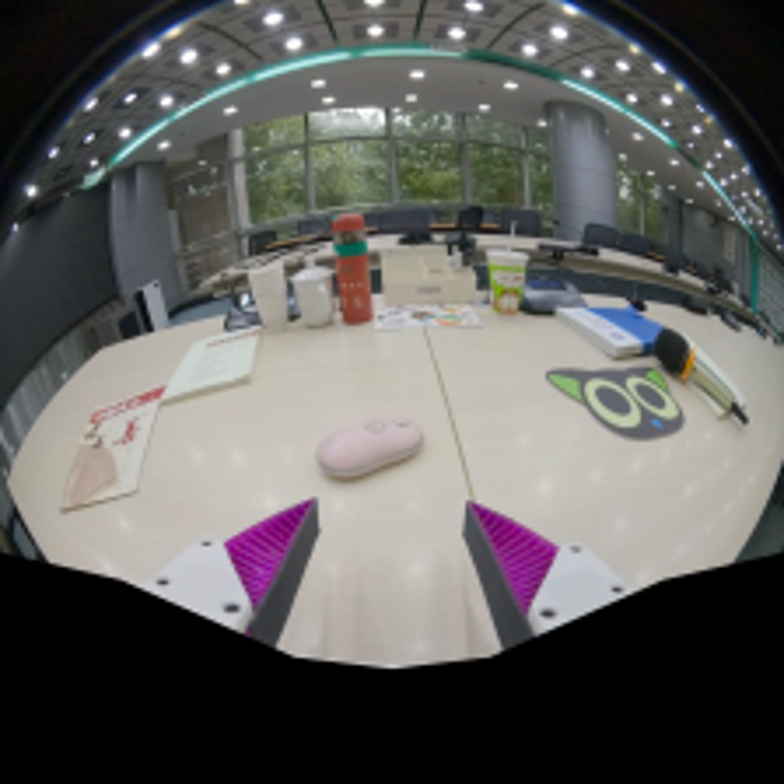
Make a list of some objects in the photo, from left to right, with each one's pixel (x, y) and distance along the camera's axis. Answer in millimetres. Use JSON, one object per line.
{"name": "white notebook", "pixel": [218, 362], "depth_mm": 494}
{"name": "white mug", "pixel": [313, 288], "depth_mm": 553}
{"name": "red bottle", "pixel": [348, 232], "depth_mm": 515}
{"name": "sticker sheet", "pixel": [414, 316], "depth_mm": 624}
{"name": "beige storage box", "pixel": [428, 274], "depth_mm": 691}
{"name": "green snack cup", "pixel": [505, 271], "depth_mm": 536}
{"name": "white notebook", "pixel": [586, 323], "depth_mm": 508}
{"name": "cat face mouse pad", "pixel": [638, 404], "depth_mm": 327}

